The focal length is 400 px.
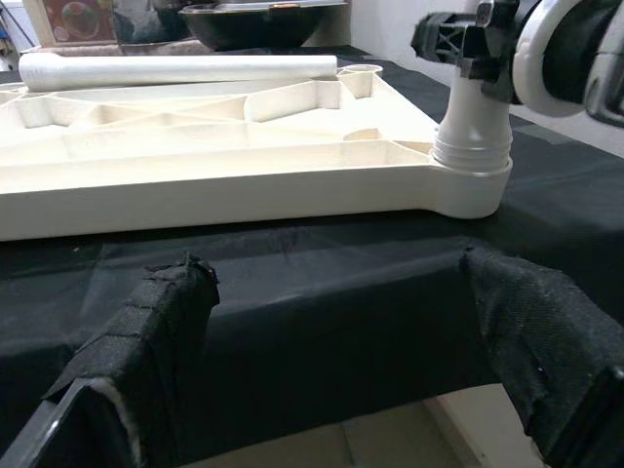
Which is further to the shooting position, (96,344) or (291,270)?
(291,270)

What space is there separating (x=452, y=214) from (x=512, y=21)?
0.383 ft

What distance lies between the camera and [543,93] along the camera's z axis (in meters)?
0.182

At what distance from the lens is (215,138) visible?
1.107 feet

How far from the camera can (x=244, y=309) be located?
200mm

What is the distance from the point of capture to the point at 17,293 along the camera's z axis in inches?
8.47

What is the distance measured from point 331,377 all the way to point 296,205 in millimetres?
111

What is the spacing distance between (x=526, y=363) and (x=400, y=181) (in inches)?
7.62

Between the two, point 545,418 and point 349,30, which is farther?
point 349,30

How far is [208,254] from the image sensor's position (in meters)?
0.240

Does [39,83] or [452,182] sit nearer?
[452,182]

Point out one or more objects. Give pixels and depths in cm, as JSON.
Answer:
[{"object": "empty corner socket", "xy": [360, 70], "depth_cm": 48.6}]

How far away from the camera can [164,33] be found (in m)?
0.858

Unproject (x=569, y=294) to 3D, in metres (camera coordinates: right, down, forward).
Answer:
(0.046, 0.011, 0.070)

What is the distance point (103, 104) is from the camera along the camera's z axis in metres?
0.405

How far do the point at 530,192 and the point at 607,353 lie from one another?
267mm

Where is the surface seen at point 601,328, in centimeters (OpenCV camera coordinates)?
(4.7, 1.5, 6.3)

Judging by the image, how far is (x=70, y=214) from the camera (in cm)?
24.5
